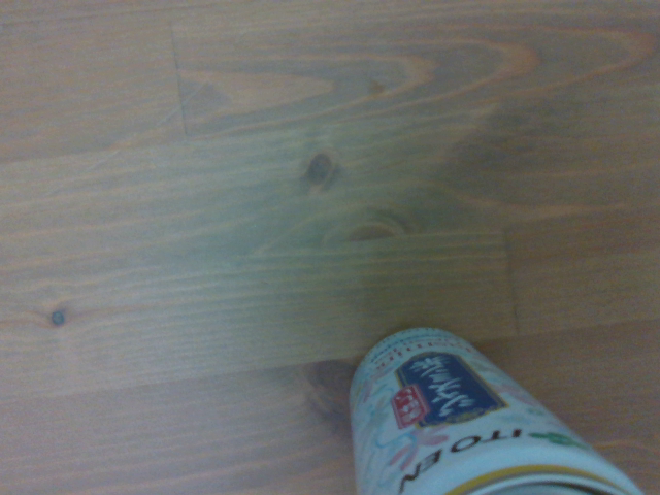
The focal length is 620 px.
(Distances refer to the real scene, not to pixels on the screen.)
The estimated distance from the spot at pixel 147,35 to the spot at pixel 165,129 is 3.4 cm.
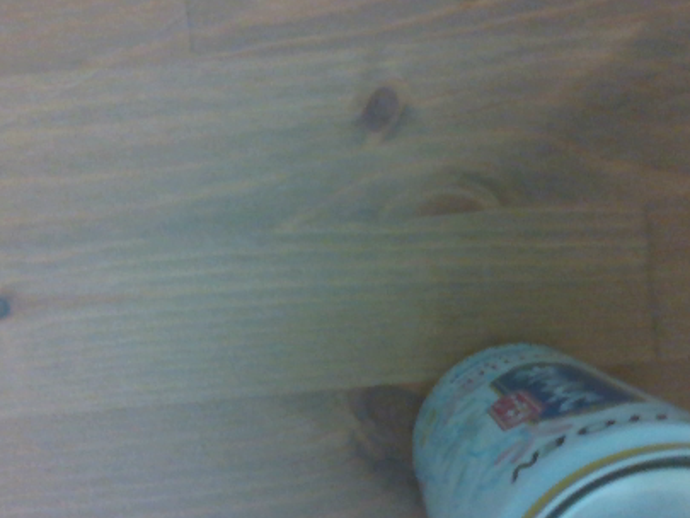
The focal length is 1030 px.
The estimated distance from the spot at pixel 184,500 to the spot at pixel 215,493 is 0.8 cm.
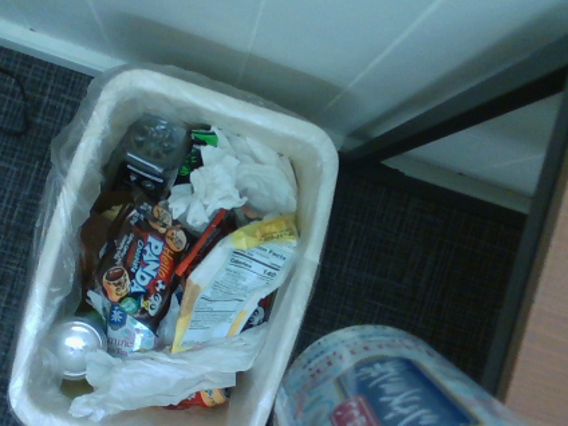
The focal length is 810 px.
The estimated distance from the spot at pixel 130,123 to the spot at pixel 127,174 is 5.1 cm.
